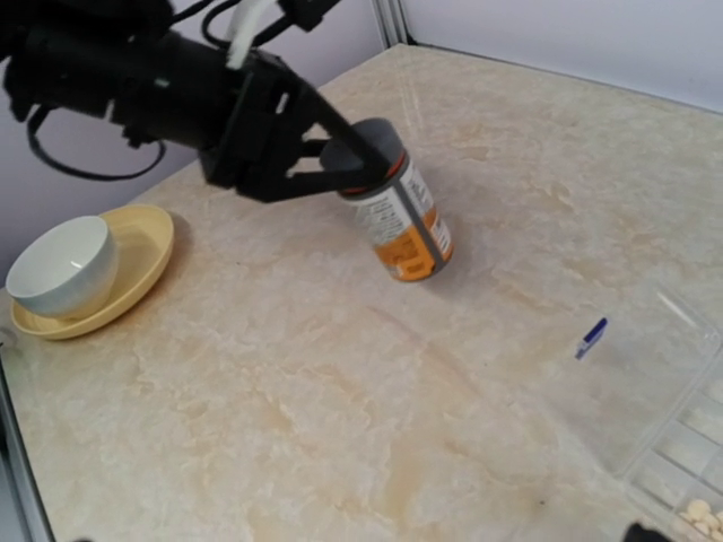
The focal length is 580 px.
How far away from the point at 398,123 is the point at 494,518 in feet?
1.603

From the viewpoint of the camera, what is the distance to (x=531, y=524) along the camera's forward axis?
0.297 meters

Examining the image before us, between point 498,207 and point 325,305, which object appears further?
point 498,207

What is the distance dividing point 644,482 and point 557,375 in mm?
92

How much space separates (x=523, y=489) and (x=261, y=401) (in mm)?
197

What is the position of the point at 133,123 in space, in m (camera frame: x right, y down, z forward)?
(-0.114, -0.076, 0.280)

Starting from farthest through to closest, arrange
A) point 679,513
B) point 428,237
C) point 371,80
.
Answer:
point 371,80 → point 428,237 → point 679,513

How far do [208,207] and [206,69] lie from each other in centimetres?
38.0

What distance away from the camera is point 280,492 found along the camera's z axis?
0.355 m

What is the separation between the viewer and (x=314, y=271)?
0.510 metres

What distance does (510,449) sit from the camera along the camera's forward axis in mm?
336

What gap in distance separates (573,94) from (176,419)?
54.2cm

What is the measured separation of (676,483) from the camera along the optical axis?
28.8 centimetres

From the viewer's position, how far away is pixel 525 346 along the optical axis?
390mm

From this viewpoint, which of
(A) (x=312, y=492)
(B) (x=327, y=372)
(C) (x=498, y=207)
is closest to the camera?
(A) (x=312, y=492)

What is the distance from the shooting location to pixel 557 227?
18.49 inches

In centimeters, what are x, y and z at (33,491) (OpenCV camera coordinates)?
(-25.4, 17.4, 40.2)

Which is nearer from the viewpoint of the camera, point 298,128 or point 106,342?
point 298,128

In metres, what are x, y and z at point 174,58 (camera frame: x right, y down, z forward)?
(-0.091, -0.107, 0.273)

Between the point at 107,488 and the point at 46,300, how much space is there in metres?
0.192

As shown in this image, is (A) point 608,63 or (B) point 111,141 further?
(B) point 111,141

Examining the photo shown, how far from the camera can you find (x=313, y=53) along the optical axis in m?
0.858

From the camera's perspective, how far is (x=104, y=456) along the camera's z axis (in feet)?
1.353
